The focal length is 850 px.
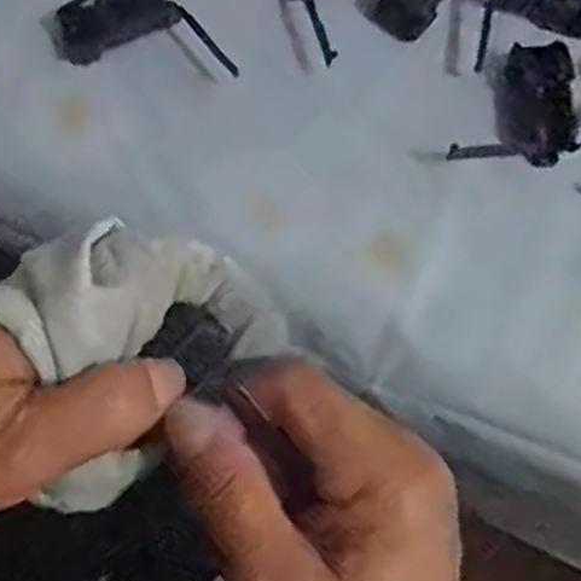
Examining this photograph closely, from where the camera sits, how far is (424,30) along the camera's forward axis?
0.37 meters

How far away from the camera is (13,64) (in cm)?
33.6

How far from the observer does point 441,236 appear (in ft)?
1.11

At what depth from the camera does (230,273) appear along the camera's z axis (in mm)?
252

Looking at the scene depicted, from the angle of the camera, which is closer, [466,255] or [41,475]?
[41,475]

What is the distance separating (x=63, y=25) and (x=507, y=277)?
197mm

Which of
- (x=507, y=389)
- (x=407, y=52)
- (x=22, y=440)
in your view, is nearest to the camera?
(x=22, y=440)

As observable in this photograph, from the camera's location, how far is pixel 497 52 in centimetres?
36.6

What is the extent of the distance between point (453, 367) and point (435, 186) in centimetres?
7.2

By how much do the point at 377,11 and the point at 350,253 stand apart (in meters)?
0.10

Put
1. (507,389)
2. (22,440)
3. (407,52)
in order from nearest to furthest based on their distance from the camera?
(22,440)
(507,389)
(407,52)

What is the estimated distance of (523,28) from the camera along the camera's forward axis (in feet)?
1.21

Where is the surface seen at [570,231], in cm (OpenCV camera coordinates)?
(10.5, -2.1, 34.7)

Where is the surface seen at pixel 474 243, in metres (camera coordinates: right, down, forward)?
(0.068, -0.016, 0.338)

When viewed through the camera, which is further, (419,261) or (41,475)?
(419,261)

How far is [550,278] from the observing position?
33.9cm

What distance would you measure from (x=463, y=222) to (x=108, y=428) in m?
0.18

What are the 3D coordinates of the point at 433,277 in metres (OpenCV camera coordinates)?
(0.052, -0.004, 0.331)

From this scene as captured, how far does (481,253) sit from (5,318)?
19.2 centimetres

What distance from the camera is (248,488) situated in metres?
0.22

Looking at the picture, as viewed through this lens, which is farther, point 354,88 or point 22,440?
point 354,88

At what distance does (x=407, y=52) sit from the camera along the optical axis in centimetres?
36.5

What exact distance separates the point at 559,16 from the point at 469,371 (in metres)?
0.15
